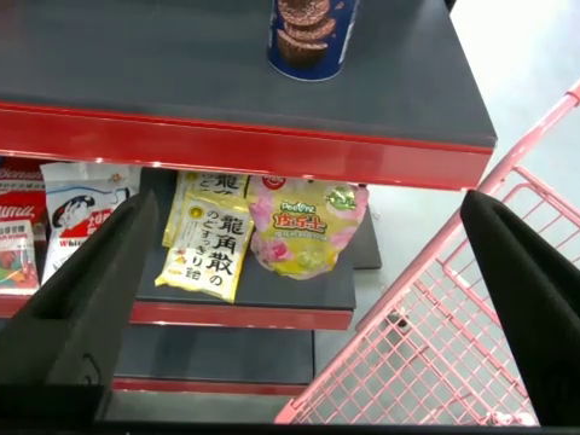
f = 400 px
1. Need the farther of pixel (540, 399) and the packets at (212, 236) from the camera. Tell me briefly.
The packets at (212, 236), by depth.
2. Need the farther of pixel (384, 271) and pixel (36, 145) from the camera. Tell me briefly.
Pixel (384, 271), by depth.
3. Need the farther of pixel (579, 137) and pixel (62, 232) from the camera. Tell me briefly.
Pixel (579, 137), by depth.
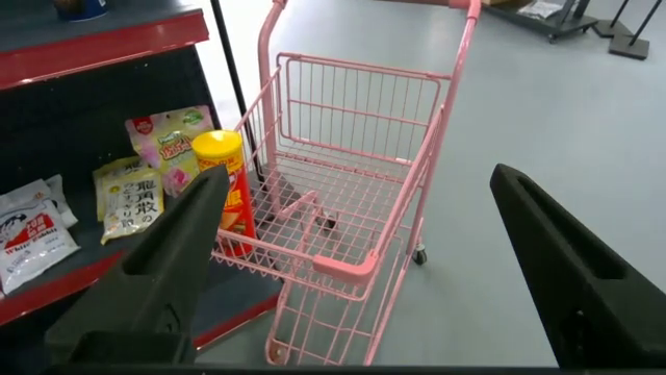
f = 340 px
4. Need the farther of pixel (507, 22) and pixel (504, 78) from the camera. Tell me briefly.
Pixel (507, 22), by depth.
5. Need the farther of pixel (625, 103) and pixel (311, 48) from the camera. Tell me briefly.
Pixel (311, 48), by depth.
